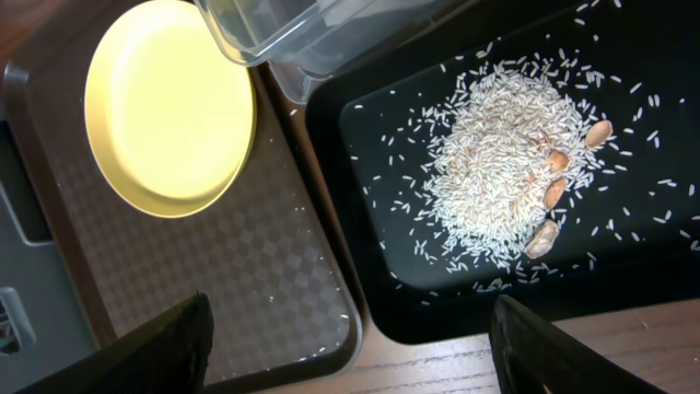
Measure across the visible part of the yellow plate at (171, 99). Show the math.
Actual size ≈ 17.9 cm
Edge pixels: (105, 36), (227, 188)
Size in pixels = √((227 − 105)² + (188 − 36)²) = 195 px
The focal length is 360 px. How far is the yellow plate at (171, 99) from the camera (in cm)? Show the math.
Distance from the camera = focal length × actual size ÷ size in pixels = 360 × 17.9 ÷ 195 = 33.0 cm
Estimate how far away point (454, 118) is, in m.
0.248
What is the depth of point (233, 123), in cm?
30.2
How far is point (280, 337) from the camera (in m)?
0.316
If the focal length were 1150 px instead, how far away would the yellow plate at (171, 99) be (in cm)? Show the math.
Distance from the camera = focal length × actual size ÷ size in pixels = 1150 × 17.9 ÷ 195 = 105.6 cm
